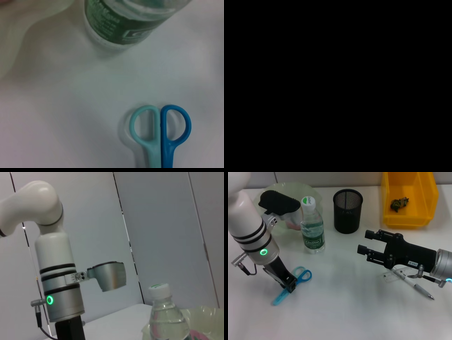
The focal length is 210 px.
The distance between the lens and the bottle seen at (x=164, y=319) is thirteen inches.
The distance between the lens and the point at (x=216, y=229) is twenty-one inches.
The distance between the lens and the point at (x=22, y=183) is thirty-one inches.
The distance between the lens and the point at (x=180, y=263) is twenty-six inches.
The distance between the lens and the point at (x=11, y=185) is thirty inches.
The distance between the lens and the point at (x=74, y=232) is thirty-three inches.
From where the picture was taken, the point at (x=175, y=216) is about twenty-five inches away.
